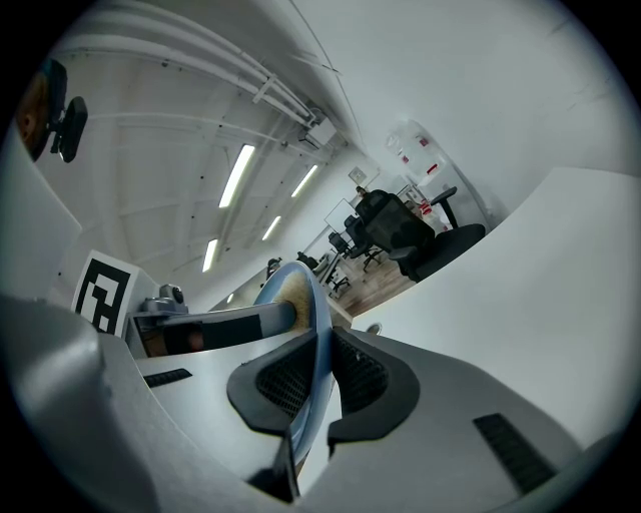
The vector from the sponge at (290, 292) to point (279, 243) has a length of 19.2 ft.
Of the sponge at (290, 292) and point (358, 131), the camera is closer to the sponge at (290, 292).
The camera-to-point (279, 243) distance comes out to 18.7 ft.
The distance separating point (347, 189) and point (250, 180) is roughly 9.6 ft.
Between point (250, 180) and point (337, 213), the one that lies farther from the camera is point (337, 213).
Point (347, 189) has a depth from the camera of 15.4 ft.
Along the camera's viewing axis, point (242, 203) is 11.4 ft out.
